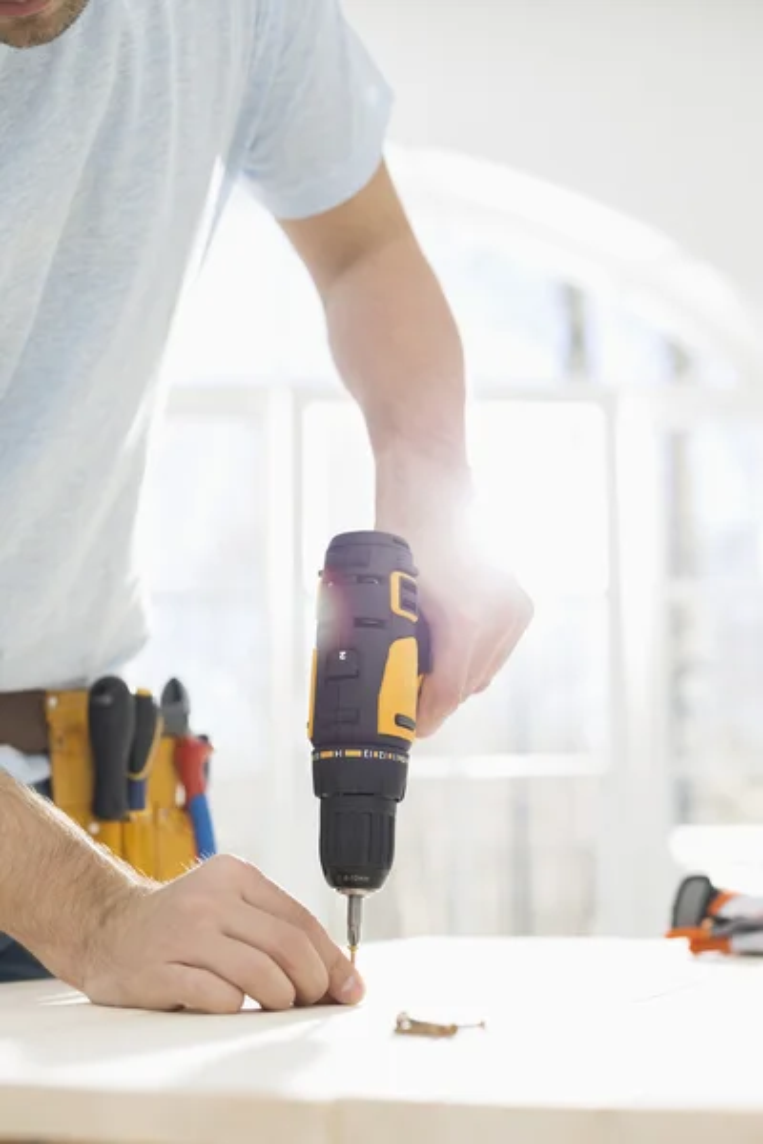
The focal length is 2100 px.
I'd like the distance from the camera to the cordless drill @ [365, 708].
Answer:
~1.11 m.
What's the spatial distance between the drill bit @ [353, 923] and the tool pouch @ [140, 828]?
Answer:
~0.30 m.
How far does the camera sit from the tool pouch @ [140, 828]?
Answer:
~1.39 m.
